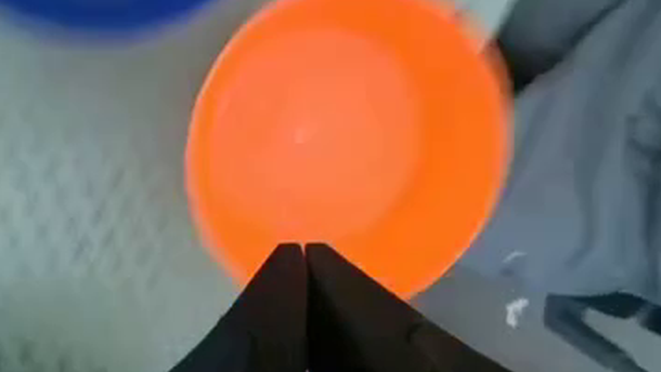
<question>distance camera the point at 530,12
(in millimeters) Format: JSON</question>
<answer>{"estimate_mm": 760}</answer>
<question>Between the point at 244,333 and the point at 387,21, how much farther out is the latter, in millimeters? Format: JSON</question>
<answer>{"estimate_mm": 148}</answer>
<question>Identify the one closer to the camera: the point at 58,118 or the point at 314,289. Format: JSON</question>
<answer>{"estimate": "point at 314,289"}</answer>
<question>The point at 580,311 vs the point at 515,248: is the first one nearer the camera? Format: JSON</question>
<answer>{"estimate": false}</answer>
